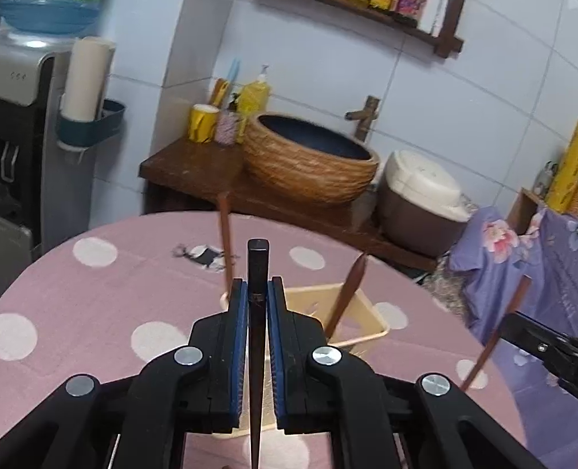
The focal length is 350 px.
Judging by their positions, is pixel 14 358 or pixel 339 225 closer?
pixel 14 358

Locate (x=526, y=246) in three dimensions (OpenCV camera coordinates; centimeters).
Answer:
(70.0, 5.4, 86.4)

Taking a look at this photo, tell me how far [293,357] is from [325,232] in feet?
2.468

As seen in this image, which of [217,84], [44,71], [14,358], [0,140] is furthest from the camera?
[217,84]

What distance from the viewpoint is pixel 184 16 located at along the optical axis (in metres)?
0.703

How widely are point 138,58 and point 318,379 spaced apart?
2.895 feet

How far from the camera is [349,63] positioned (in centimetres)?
106.2

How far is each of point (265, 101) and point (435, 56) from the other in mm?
618

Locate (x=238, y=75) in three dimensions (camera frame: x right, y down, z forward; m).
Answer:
(-0.169, -0.540, 1.104)

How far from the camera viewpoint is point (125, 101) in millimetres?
781

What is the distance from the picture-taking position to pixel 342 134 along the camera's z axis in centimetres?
106.9

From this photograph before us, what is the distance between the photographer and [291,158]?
79.5 centimetres

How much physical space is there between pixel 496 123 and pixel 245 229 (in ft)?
3.405

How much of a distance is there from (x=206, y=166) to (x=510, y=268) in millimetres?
865

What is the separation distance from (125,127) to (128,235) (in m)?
0.423

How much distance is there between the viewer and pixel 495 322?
0.811 metres

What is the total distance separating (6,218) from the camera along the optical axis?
0.651 meters

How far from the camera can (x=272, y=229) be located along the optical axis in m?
0.722

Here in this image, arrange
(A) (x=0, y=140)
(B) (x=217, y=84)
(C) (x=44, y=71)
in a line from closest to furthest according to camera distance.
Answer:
(C) (x=44, y=71) < (A) (x=0, y=140) < (B) (x=217, y=84)

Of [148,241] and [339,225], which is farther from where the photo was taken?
[339,225]

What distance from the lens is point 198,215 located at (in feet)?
2.199

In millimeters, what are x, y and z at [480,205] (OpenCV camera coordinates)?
(777, -97, 1265)

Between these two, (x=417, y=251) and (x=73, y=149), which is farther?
(x=417, y=251)
